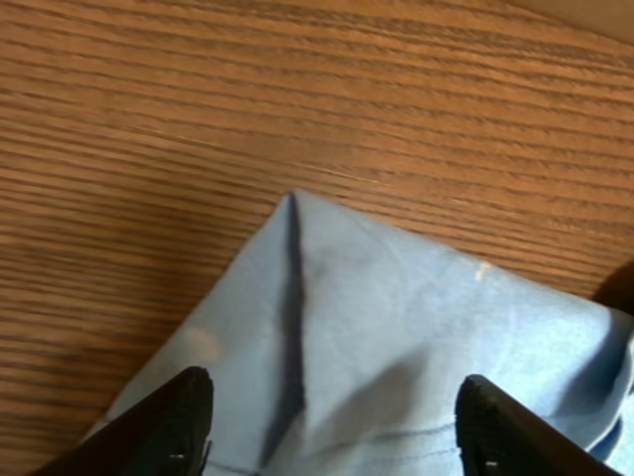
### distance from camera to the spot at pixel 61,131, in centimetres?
12.3 cm

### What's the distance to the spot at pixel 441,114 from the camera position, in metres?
0.145 m

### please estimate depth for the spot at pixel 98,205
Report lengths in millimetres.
121 mm

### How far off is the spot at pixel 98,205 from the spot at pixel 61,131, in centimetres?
2.4 cm

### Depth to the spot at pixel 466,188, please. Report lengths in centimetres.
14.2 cm

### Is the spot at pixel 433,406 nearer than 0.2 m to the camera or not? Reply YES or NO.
YES

